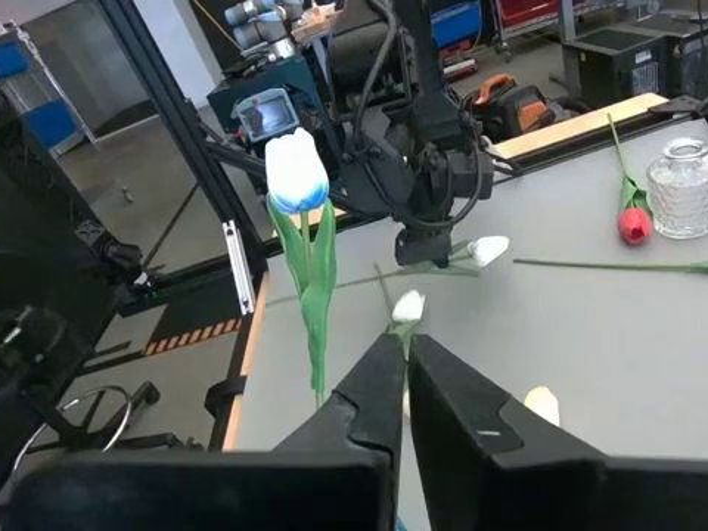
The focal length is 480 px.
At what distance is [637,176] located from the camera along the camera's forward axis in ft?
2.11

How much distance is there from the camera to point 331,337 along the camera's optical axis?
61.0cm

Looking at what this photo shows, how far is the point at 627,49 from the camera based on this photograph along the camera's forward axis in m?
1.97

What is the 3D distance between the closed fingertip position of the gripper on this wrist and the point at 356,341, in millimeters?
482

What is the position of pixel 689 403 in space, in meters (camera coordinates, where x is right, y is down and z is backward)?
(0.272, 0.112, -0.378)

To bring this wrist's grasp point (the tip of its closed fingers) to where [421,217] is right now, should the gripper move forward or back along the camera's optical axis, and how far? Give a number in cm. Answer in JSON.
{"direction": "forward", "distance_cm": 35.2}

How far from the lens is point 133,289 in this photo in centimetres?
84.2

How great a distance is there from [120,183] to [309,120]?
2376 mm

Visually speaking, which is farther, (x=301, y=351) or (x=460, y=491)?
(x=301, y=351)

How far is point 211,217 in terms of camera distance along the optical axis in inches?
132.55

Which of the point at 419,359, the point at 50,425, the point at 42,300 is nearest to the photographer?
the point at 419,359

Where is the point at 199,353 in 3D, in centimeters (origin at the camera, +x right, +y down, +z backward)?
(-68.7, 39.3, -213.9)

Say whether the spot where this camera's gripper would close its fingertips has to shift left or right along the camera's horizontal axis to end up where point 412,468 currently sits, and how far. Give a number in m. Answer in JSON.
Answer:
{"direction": "right", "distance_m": 0.040}

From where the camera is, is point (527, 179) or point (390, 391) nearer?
point (390, 391)

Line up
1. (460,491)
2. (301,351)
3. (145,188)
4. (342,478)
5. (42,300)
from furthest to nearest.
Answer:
(145,188) → (42,300) → (301,351) → (460,491) → (342,478)

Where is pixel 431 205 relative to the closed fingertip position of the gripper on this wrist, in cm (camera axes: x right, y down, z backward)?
(6.3, -7.7, -35.8)

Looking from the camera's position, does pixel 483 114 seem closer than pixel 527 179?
No

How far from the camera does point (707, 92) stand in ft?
6.65

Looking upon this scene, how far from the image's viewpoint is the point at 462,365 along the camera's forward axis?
86 mm

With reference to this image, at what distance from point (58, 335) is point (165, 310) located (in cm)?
105.7

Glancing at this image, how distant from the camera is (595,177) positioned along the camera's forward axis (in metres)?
0.67

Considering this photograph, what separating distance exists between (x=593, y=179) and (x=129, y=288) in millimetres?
768

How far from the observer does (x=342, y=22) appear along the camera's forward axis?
1.455ft

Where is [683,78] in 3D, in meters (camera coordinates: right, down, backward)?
(1.382, -0.781, -1.966)

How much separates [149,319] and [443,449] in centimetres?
274.6

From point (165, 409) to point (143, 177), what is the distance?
2.96 m

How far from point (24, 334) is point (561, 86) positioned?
3251mm
